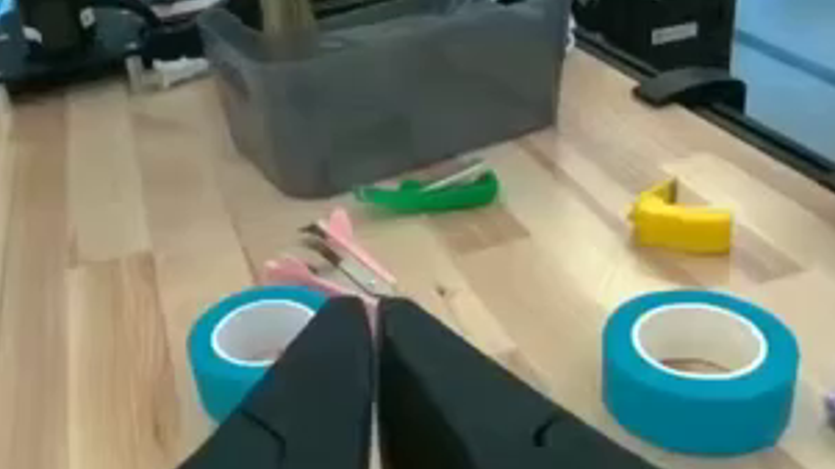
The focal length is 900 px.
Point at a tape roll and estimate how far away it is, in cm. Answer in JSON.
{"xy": [703, 351], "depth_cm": 31.2}
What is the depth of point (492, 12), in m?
0.49
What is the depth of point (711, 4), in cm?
80.7
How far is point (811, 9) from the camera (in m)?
2.96
